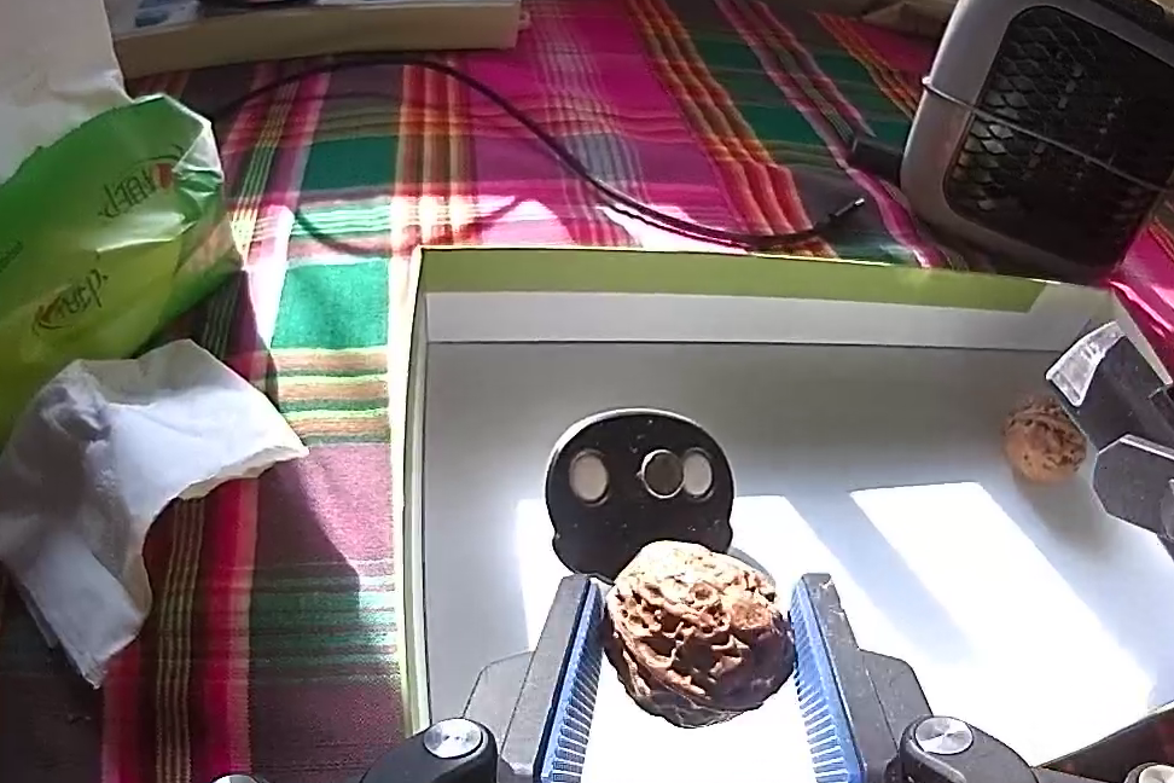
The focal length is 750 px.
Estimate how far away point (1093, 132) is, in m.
0.248
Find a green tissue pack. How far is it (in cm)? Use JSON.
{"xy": [105, 235], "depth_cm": 15.3}
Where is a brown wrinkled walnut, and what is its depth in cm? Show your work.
Pixel: (696, 632)
Edges: (611, 661), (774, 598)
Size in the image = sqrt((774 - 611)**2 + (661 - 598)**2) = 175 px
True size ~ 2.7 cm
Depth = focal length * true size / size in the image = 750 * 2.7 / 175 = 11.6 cm
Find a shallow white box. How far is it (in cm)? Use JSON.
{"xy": [858, 393], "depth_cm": 22.7}
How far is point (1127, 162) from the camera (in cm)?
25.4
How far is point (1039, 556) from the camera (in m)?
0.203
